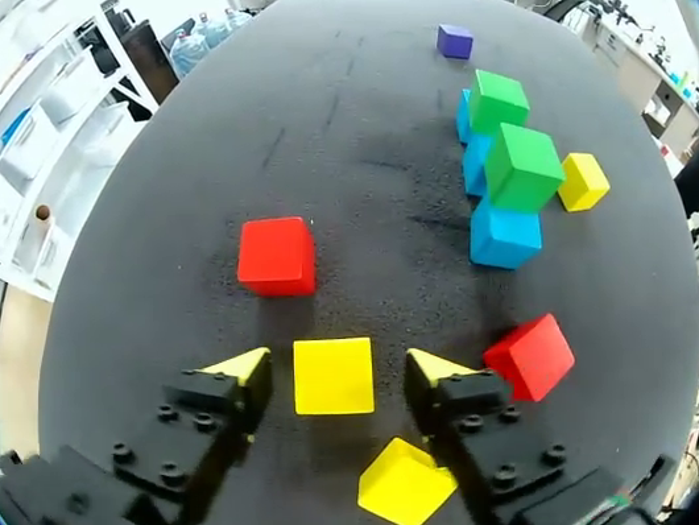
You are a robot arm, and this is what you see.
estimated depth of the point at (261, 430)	12cm.
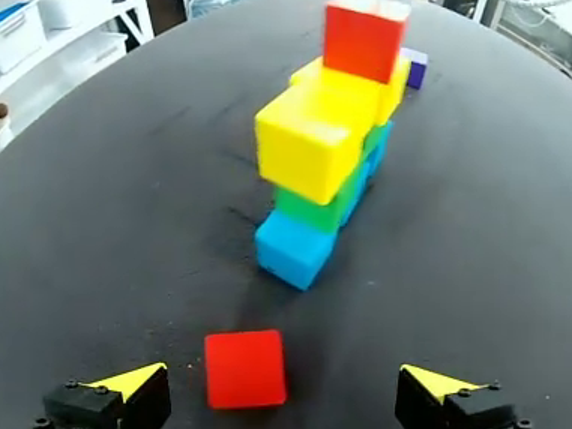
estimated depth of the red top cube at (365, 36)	11cm.
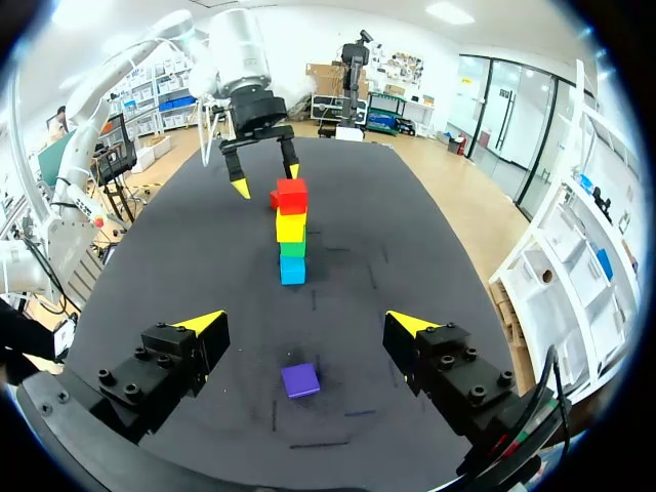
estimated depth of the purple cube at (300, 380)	17cm.
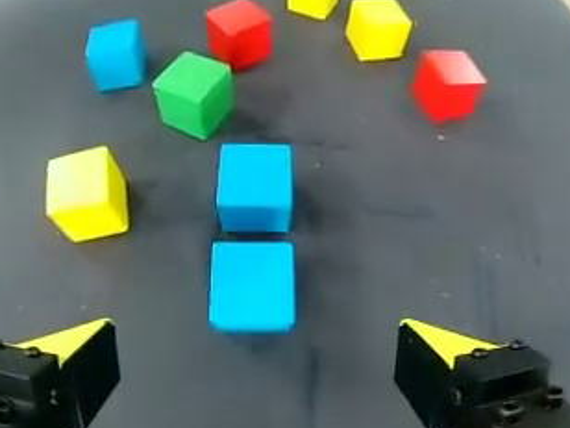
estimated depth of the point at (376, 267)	18cm.
